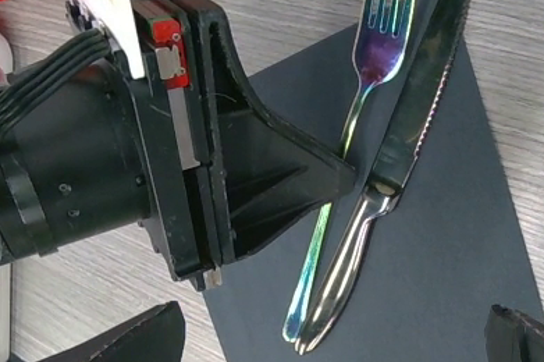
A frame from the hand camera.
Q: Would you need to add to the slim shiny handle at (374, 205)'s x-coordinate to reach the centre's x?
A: No.
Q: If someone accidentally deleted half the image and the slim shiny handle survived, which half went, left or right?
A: Left.
